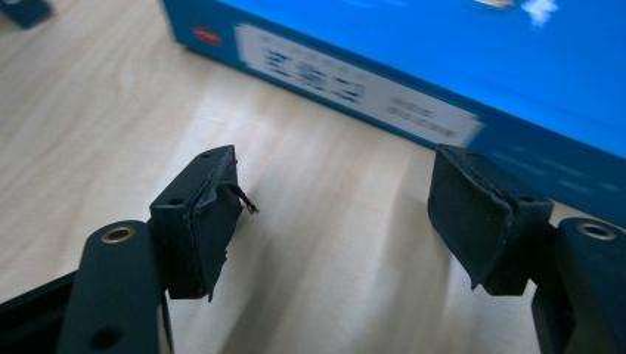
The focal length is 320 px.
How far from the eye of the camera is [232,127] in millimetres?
121

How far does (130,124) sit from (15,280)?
0.198 ft

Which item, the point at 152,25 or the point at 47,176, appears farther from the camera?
the point at 152,25

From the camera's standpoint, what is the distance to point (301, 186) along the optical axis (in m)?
0.110

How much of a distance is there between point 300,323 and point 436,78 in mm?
81

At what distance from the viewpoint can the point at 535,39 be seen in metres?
0.101

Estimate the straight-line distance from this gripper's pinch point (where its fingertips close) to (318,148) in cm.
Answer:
1.6

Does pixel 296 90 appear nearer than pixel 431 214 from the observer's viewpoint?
No

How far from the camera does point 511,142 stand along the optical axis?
95 millimetres

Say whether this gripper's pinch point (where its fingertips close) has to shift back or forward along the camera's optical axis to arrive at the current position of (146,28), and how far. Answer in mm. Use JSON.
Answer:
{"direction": "forward", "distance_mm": 33}

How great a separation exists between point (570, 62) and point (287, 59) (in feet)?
0.294

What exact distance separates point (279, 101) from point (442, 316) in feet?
0.305

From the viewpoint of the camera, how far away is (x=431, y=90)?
94 mm

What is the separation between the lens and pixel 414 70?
9.4 centimetres

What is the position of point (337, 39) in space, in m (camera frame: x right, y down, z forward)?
(0.007, -0.043, 0.099)

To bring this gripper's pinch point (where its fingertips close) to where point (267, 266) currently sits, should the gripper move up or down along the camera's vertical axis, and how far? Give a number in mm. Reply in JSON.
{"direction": "down", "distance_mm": 25}

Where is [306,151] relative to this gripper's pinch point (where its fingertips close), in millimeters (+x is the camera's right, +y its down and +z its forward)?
(-12, -11, 5)

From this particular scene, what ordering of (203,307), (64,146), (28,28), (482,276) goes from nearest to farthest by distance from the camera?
(482,276), (203,307), (64,146), (28,28)

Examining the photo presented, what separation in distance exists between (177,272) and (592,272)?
7.7 cm

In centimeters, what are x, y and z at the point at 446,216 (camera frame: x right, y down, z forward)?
(3.6, 1.0, 8.6)

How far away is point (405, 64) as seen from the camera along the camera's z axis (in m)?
0.095

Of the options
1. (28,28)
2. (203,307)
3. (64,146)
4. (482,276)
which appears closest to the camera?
(482,276)

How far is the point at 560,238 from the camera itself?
6.2 centimetres

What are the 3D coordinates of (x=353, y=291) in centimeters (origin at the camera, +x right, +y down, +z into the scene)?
(1.2, 3.4, 9.5)

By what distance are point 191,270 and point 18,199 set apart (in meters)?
0.083

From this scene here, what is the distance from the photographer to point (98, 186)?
0.109 meters

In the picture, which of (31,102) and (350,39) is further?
(31,102)
